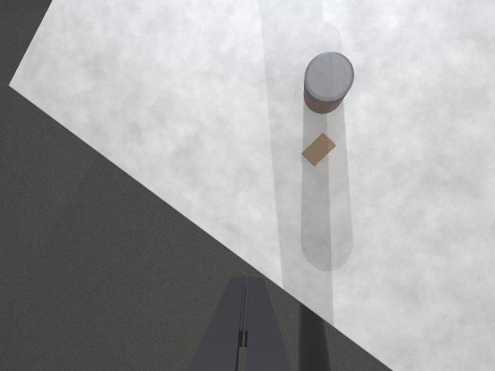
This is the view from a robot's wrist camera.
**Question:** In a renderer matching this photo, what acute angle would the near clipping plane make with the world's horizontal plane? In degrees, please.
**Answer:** 11

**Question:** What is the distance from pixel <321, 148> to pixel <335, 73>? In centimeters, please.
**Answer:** 15

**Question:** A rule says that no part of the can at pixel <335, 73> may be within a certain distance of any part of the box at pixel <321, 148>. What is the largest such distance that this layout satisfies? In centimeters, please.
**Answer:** 3

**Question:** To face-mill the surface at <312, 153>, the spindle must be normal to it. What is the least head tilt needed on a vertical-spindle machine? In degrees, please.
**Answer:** 0

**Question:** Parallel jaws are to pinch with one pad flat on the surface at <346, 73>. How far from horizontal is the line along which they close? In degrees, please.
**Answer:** 90

